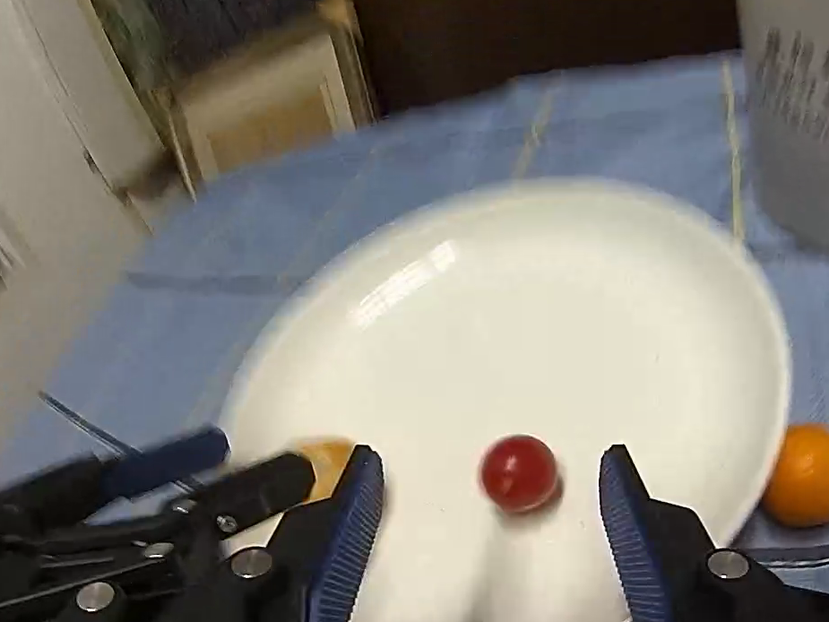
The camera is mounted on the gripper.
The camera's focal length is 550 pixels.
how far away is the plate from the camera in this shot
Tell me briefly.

Maybe 281 millimetres.

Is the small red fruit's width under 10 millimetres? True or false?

false

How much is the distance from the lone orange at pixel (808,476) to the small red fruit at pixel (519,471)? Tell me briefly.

Estimated: 101 millimetres.

